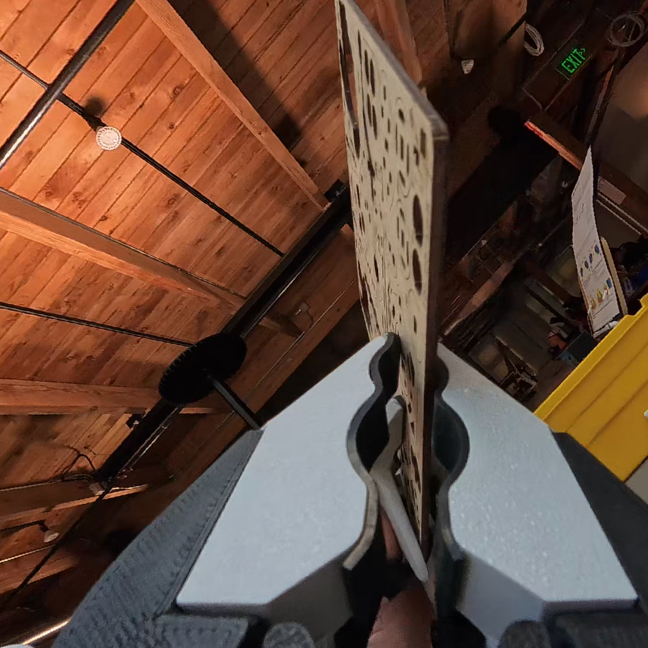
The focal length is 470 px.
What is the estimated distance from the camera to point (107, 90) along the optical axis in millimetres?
2883

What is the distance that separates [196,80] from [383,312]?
338.5 centimetres

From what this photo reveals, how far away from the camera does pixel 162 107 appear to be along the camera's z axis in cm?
312.8

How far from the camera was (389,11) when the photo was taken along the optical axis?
11.424 feet

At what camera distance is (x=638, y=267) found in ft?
12.489

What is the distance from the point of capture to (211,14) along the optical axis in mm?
2977

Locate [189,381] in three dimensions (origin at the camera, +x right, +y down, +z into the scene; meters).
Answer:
(-0.537, 0.268, 2.116)

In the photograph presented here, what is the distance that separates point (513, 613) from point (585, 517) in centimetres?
2.0

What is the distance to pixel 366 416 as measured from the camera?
9.9cm

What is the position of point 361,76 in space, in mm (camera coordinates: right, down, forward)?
(13, -66, 138)

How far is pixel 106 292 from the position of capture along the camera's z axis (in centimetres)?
383.9

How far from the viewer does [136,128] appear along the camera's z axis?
10.232 ft

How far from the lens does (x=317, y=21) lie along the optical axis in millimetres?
3435

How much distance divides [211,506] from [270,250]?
475.1 cm

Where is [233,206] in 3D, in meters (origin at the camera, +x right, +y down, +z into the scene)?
(-0.646, -0.888, 4.071)
